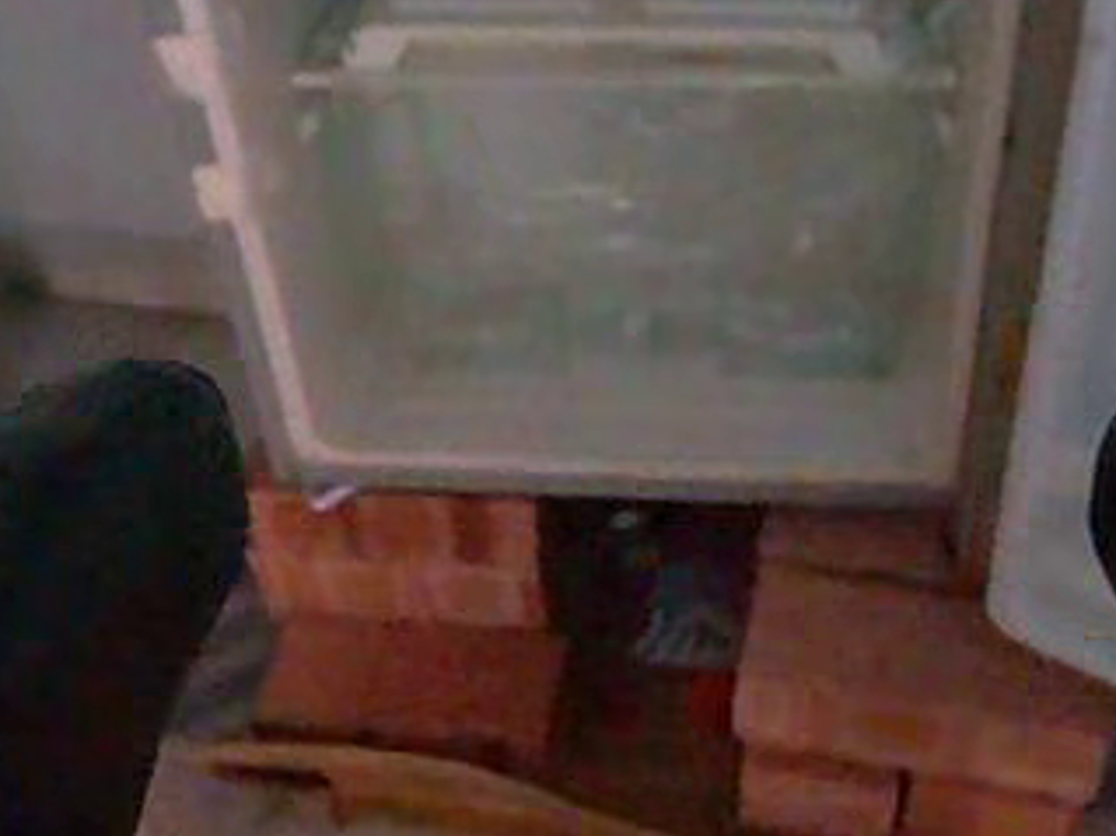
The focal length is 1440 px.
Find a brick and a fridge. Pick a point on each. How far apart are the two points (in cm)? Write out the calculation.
Brick: pixel (809, 799), depth ~ 84.8 cm
Fridge: pixel (599, 43), depth ~ 79.5 cm
Gap across the image ~ 45.3 cm
Depth gap = 84.8 - 79.5 = 5.3 cm
Distance = sqrt(gap across the image**2 + depth gap**2) = sqrt(45.3**2 + 5.3**2) = 45.6 cm
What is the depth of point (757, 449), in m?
0.876
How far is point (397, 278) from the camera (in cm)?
93.3
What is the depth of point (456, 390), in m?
0.930
